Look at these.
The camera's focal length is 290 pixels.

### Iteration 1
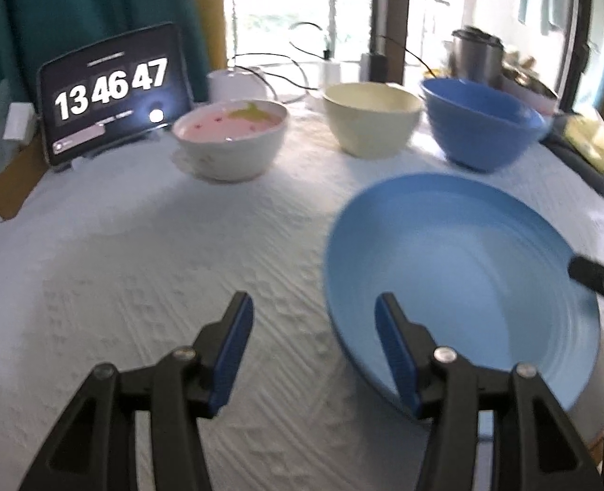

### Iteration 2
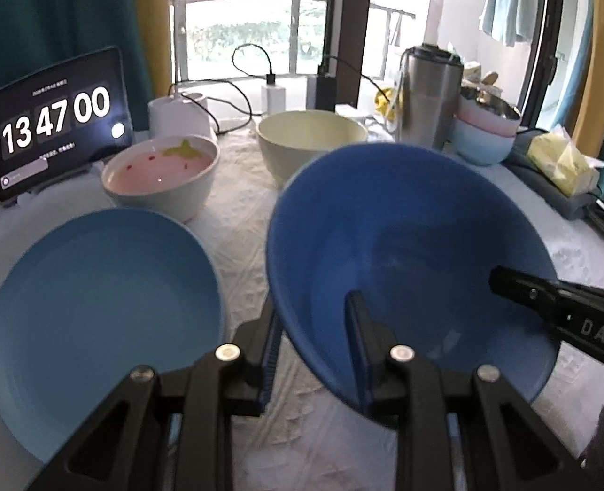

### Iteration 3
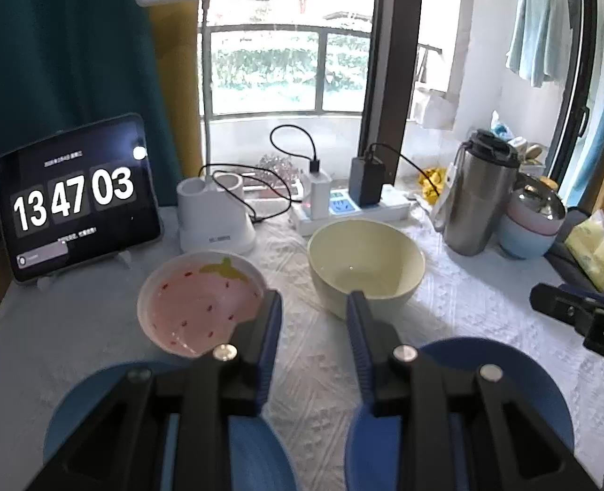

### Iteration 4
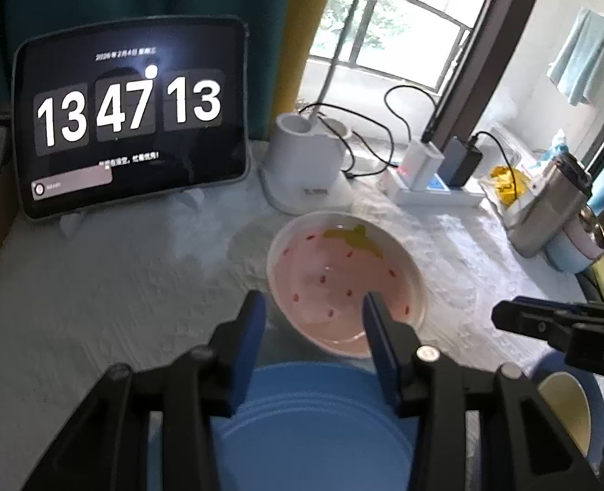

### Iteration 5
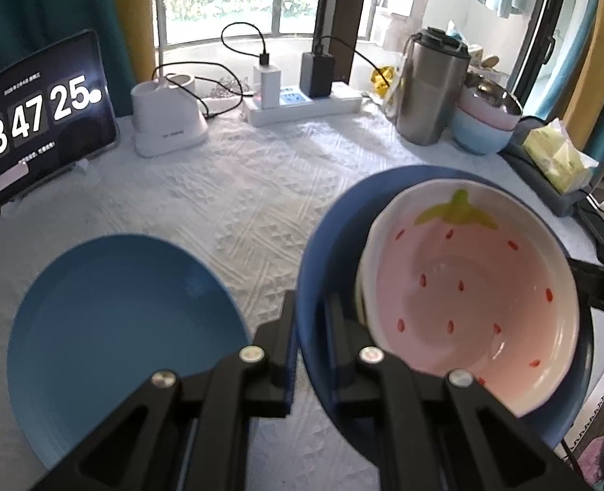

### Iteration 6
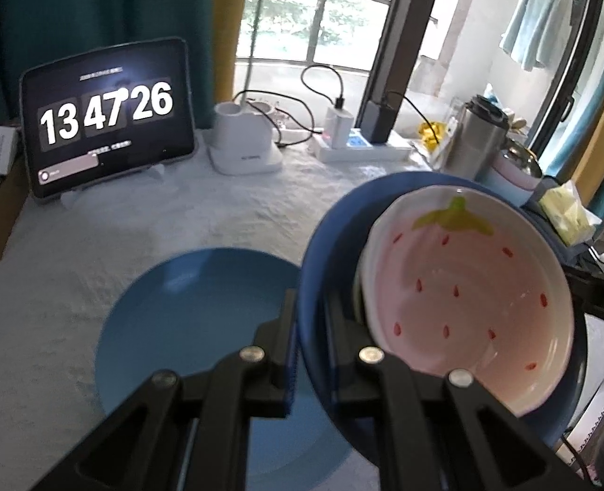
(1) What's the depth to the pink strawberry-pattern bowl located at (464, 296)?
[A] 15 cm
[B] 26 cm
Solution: A
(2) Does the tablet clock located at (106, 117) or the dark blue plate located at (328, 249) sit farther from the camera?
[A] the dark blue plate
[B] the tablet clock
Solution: B
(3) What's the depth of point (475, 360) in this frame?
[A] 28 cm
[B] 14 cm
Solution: B
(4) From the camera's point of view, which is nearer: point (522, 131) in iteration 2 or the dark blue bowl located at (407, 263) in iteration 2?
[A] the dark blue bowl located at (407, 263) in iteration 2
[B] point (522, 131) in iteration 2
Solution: A
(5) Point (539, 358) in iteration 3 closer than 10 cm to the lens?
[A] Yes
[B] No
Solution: B
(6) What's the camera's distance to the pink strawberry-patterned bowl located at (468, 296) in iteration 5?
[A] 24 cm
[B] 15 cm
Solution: B
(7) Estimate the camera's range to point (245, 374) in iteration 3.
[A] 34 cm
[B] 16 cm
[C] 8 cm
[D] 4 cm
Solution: C
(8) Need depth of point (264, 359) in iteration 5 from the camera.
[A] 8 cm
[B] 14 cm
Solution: A
